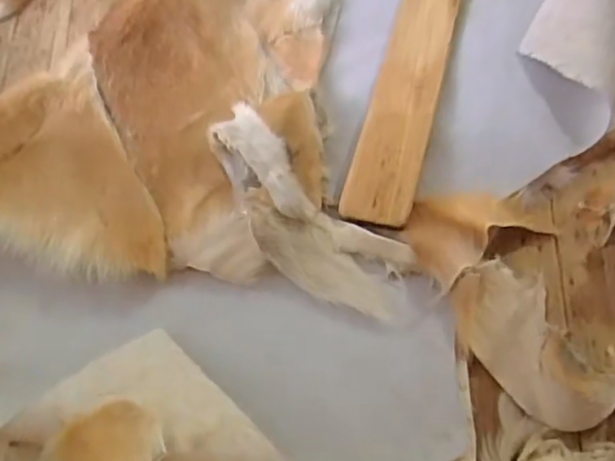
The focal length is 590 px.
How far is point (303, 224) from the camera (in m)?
0.43
